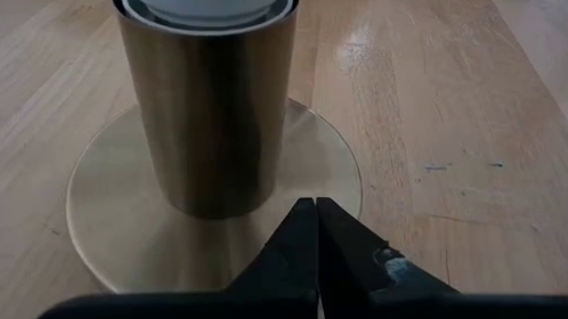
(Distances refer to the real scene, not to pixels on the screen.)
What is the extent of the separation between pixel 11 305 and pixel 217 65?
12.1 centimetres

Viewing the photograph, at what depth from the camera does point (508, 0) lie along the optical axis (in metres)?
0.35

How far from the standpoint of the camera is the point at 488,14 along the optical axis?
1.073 feet

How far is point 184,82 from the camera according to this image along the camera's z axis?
96mm

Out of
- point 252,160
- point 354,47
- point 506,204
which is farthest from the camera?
point 354,47

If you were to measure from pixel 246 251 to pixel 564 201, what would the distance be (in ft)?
0.55

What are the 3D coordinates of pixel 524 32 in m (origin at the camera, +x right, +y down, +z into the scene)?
(0.203, -0.108, 0.308)

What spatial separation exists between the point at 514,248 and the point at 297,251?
0.462 ft

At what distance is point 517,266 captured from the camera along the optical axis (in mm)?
161

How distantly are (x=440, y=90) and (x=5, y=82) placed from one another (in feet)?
0.89

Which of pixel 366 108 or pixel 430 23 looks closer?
pixel 366 108

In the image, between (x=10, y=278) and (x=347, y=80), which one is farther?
(x=347, y=80)

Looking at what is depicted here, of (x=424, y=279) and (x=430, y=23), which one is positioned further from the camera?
(x=430, y=23)

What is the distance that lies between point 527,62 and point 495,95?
0.06 meters

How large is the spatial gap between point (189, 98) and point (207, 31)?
19 millimetres

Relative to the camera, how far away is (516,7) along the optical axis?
13.38 inches

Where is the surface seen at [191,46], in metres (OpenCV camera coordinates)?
(-0.023, -0.027, 0.088)

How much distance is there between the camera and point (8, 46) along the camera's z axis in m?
0.24

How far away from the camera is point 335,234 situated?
80 mm

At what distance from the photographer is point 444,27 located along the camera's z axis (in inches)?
11.92

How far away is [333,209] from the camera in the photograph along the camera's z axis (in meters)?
0.10

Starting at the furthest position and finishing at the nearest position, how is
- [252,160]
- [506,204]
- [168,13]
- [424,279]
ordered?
[506,204], [252,160], [168,13], [424,279]

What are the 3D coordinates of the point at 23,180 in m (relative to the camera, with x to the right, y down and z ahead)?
(-0.122, 0.010, 0.170)
